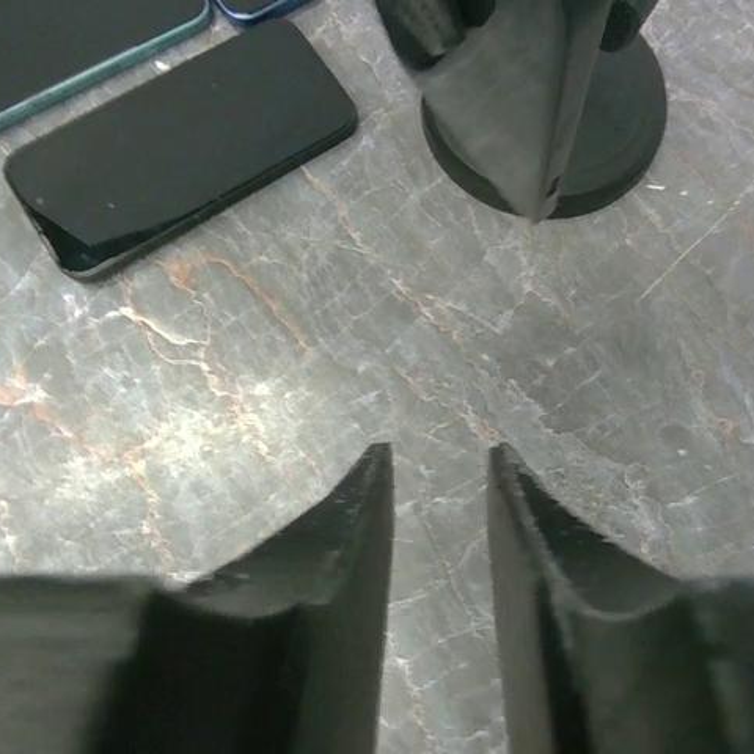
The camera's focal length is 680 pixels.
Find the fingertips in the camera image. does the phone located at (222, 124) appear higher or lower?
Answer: higher
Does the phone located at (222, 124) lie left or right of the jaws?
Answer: left
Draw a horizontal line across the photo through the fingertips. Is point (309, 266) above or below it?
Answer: above
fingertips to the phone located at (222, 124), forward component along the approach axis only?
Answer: 200 mm
